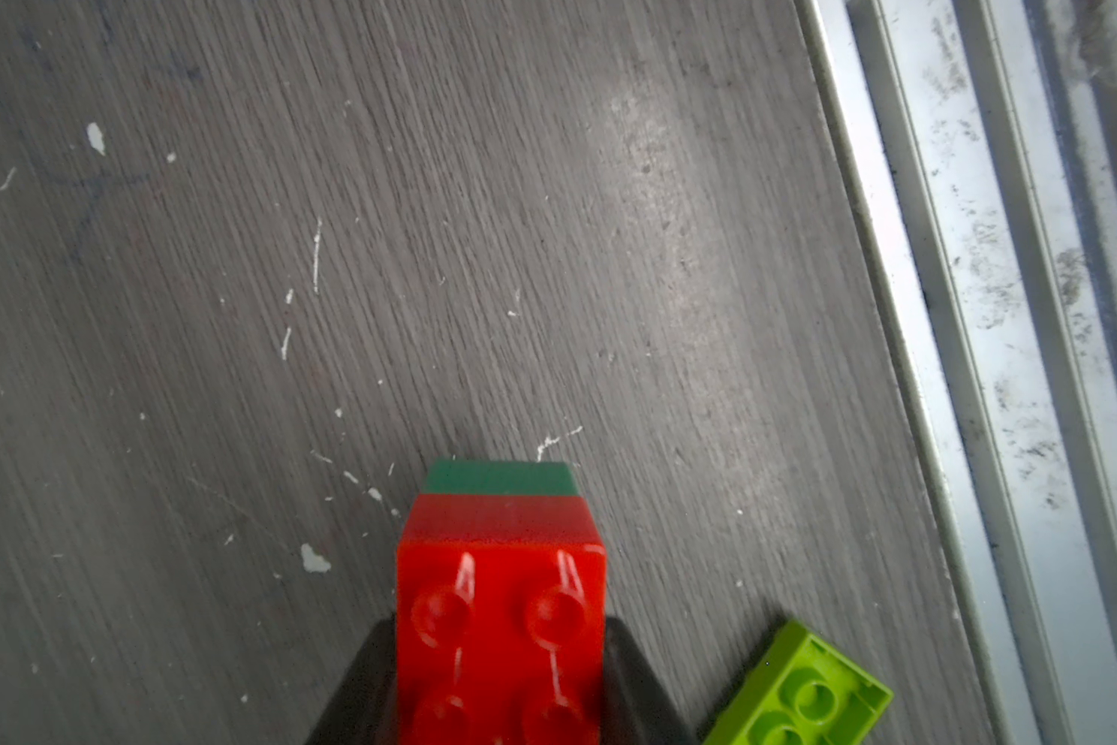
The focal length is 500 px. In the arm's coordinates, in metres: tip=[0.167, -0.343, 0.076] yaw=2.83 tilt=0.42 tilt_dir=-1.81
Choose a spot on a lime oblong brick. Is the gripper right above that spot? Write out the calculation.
Lime oblong brick: at (808, 706)
Going straight down, the gripper lands at: (488, 650)
Offset right in the picture: about 0.098 m
Offset up in the picture: about -0.053 m
Picture right, in the arm's axes = (cos(yaw), sin(yaw)) = (cos(2.83), sin(2.83)) = (-0.952, 0.307)
Picture up, in the arm's axes = (-sin(yaw), cos(yaw)) = (-0.307, -0.952)
Move = offset right * picture right + offset up * picture up = 0.098 * (-0.952, 0.307) + (-0.053) * (-0.307, -0.952) = (-0.077, 0.081) m
Target = tip + move = (0.167, -0.343) + (-0.077, 0.081) = (0.090, -0.262) m
Length of the move = sqrt((-0.077)^2 + 0.081^2) = 0.112 m
Lined up (within 0.02 m)? 0.112 >= 0.02, so no
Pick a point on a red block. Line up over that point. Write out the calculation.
Red block: at (502, 559)
Going straight down, the gripper lands at: (488, 650)
Offset right in the picture: about 0.003 m
Offset up in the picture: about 0.026 m
Picture right, in the arm's axes = (cos(yaw), sin(yaw)) = (cos(2.83), sin(2.83)) = (-0.952, 0.307)
Picture up, in the arm's axes = (-sin(yaw), cos(yaw)) = (-0.307, -0.952)
Move = offset right * picture right + offset up * picture up = 0.003 * (-0.952, 0.307) + 0.026 * (-0.307, -0.952) = (-0.011, -0.024) m
Target = tip + move = (0.167, -0.343) + (-0.011, -0.024) = (0.156, -0.367) m
Length of the move = sqrt((-0.011)^2 + (-0.024)^2) = 0.026 m
Already lined up (within 0.02 m)? 0.026 >= 0.02, so no
